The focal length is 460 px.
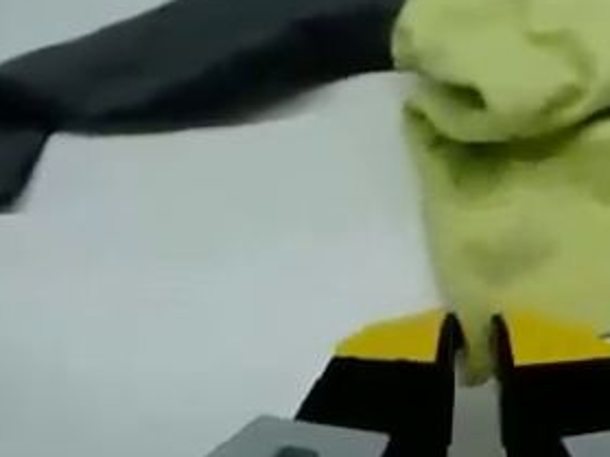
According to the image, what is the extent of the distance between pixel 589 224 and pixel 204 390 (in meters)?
0.14

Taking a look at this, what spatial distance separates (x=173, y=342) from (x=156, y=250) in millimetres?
37

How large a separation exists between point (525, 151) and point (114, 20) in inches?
10.32

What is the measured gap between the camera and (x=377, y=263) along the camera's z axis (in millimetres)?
150

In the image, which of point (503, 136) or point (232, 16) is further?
point (232, 16)

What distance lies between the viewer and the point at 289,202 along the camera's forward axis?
0.560 feet

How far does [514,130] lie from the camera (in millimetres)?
143

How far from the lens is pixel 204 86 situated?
0.642 feet

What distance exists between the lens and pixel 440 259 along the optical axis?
0.14m

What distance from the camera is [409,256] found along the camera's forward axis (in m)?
0.15

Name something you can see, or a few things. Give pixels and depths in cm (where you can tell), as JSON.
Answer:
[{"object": "dark grey sleeve", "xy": [171, 62], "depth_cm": 22.1}, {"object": "white round table", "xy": [79, 324]}]

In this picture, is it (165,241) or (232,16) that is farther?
(232,16)

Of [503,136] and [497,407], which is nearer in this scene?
[497,407]

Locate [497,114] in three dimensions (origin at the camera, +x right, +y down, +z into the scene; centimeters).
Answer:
(6.4, -3.8, 14.3)

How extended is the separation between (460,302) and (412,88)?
99mm

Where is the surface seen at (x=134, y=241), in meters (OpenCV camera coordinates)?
(-0.069, 0.008, 0.178)

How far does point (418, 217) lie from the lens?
0.15 m

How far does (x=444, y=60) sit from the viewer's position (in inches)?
6.61
